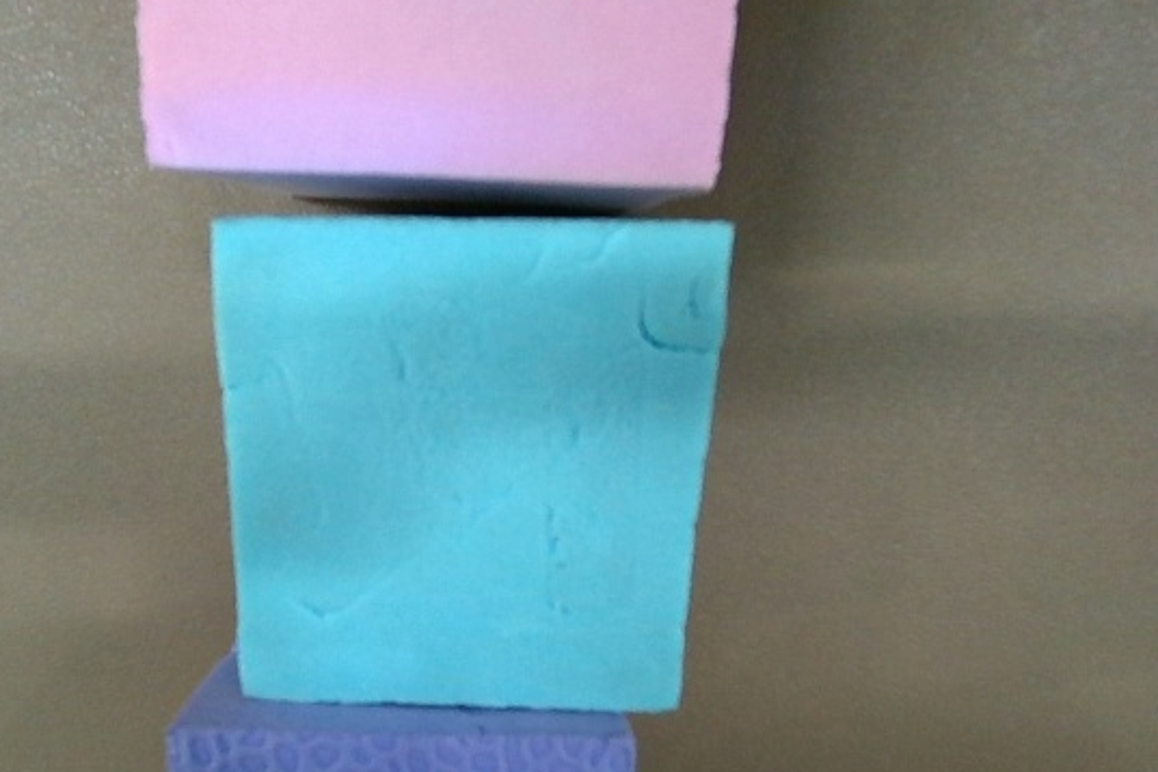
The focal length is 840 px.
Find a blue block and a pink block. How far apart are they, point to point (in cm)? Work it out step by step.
Blue block: at (472, 403), depth: about 9.7 cm
Pink block: at (571, 89), depth: about 8.5 cm
Difference across the image: about 3.2 cm
Depth difference = 9.7 - 8.5 = 1.2 cm
Straight-line distance = sqrt(difference across the image^2 + depth difference^2) = sqrt(3.2^2 + 1.2^2) = 3.4 cm
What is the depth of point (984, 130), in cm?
14.1
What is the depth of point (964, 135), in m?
0.141
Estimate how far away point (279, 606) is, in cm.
10.6
